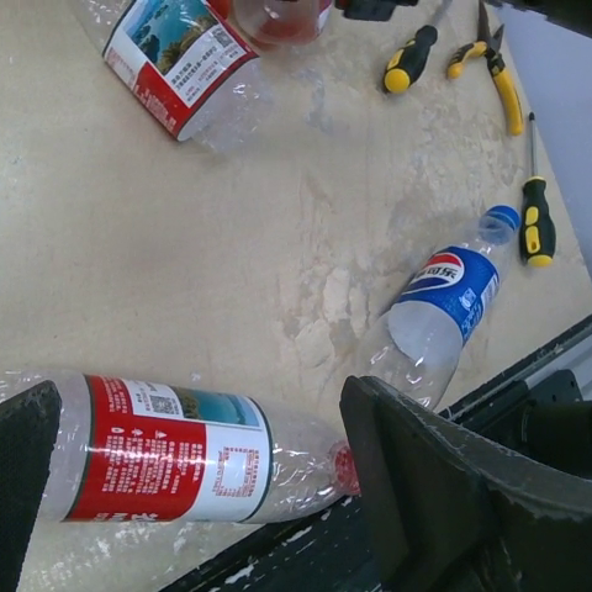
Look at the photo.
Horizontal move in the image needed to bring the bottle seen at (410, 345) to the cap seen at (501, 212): right.
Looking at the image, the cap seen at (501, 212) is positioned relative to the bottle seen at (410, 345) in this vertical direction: up.
